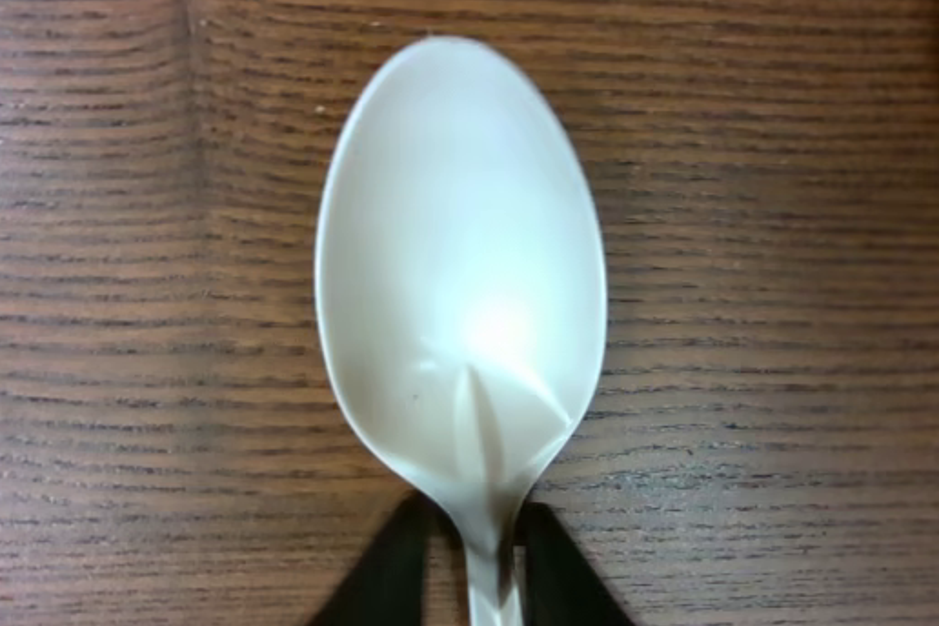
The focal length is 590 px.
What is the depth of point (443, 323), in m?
0.08
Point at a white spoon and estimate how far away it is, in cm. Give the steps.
Location: (464, 293)
Edge pixels: (460, 39), (460, 535)
Size in the image = 535 - 39 = 496 px
True size ≈ 7.0 cm
Distance from the camera = focal length * true size / size in the image = 590 * 7.0 / 496 = 8.3 cm
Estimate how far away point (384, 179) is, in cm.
7.5
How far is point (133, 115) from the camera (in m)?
0.07
